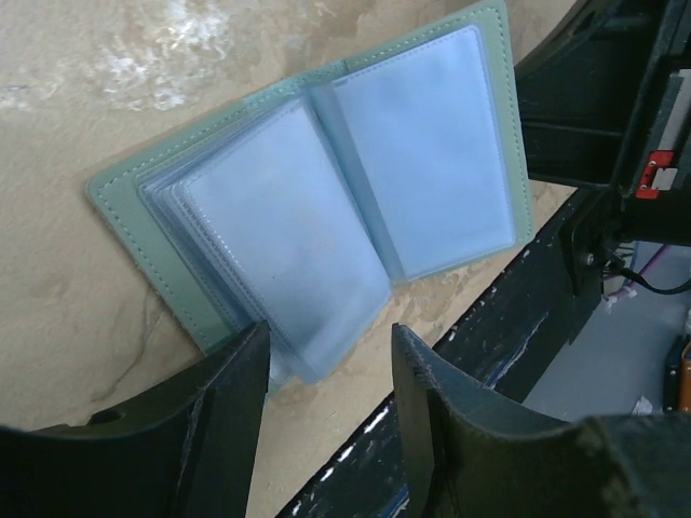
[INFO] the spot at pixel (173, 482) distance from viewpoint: 65 millimetres
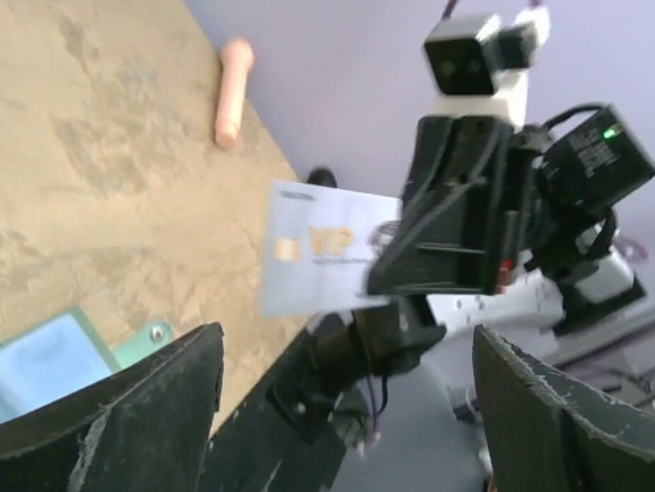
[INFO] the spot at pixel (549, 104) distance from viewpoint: 681 millimetres
